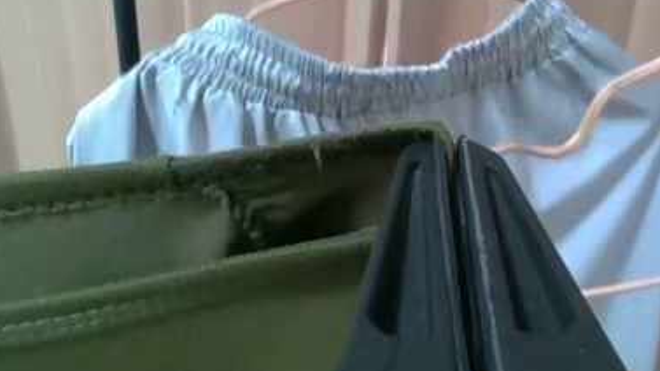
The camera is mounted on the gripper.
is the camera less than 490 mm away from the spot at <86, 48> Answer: no
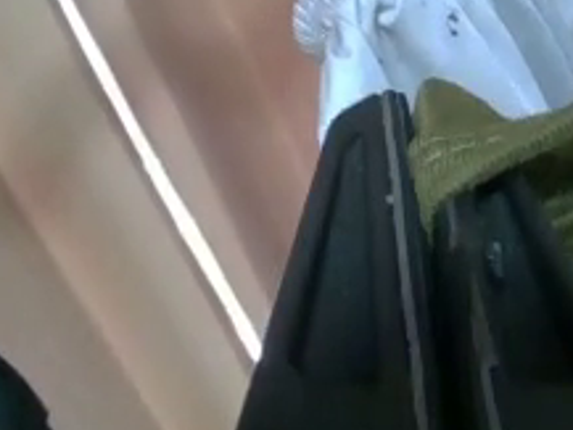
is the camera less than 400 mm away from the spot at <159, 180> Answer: no
